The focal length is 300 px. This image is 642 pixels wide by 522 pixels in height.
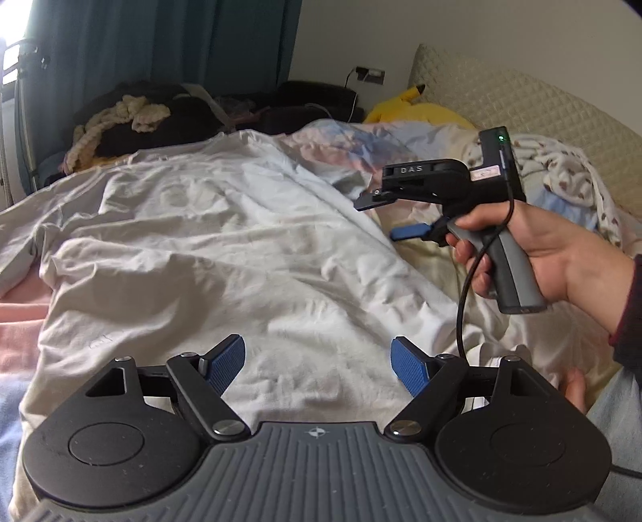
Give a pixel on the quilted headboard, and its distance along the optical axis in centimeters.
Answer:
(521, 108), 91.6 centimeters

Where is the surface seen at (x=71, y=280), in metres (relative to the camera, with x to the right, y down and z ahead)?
(-0.215, 0.011, 0.198)

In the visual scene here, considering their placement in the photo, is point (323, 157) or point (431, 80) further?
point (431, 80)

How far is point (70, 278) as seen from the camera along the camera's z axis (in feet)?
0.648

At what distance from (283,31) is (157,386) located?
2.162m

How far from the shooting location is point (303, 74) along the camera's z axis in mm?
1694

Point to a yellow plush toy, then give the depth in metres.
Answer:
[417,112], 0.916 metres

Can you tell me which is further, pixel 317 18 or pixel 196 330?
pixel 317 18

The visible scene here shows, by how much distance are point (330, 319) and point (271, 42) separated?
6.548 feet

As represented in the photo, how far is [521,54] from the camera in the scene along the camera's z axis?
845 mm

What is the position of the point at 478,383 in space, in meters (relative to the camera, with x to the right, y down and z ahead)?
(0.054, 0.038, 0.085)

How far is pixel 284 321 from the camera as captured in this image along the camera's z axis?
0.240 m

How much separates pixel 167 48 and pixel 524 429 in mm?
1764

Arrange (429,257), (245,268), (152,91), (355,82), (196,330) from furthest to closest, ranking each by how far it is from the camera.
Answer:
(355,82), (152,91), (429,257), (245,268), (196,330)

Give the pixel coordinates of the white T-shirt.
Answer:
(225,257)

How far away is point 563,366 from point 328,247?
31.4 centimetres

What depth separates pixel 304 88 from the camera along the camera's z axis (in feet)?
5.362

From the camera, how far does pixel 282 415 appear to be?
0.172 m

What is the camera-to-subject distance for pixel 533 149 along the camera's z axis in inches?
23.02

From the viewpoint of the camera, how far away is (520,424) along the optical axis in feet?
0.171
